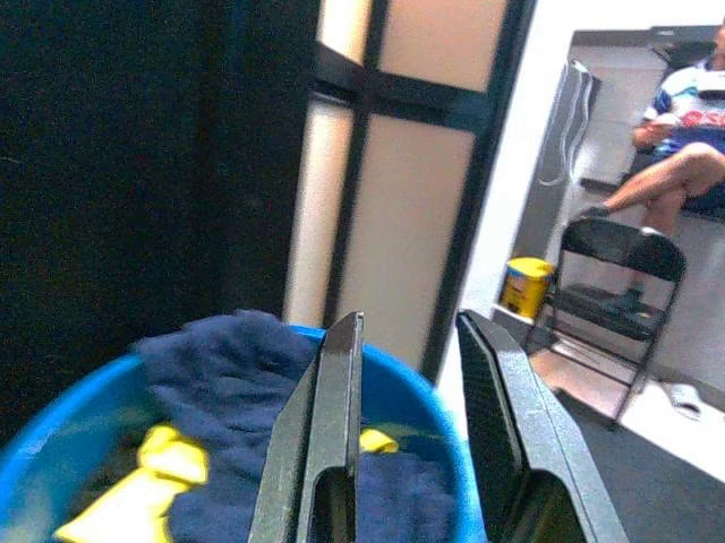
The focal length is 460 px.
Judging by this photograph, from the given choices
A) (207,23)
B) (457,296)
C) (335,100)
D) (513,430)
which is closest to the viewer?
(513,430)

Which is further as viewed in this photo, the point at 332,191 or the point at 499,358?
the point at 332,191

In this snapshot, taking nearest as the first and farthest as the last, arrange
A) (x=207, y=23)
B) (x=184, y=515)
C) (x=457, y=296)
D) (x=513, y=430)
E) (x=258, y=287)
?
1. (x=513, y=430)
2. (x=184, y=515)
3. (x=207, y=23)
4. (x=258, y=287)
5. (x=457, y=296)

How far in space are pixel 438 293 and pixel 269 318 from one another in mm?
815

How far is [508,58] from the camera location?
1.02 meters

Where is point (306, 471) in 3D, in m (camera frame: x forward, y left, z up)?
(0.067, 0.008, -0.030)

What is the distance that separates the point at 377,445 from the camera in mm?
390

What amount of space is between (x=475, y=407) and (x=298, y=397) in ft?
0.11

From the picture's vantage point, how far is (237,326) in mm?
407

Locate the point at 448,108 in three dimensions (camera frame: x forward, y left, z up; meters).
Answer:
(1.011, -0.192, 0.346)

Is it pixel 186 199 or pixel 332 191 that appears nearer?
pixel 186 199

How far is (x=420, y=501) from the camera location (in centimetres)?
29.0

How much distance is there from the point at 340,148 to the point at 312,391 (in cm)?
90.4

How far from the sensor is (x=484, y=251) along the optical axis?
1.19 metres

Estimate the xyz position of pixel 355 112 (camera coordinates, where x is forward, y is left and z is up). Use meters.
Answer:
(0.952, 0.012, 0.316)

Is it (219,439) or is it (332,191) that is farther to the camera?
(332,191)

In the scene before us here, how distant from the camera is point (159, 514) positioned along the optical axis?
313mm

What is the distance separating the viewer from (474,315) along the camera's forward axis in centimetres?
10.6

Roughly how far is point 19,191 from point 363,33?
28.95 inches

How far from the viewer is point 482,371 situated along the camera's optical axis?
3.47 inches

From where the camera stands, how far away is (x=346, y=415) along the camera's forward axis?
74 mm

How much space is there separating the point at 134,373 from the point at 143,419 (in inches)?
1.68
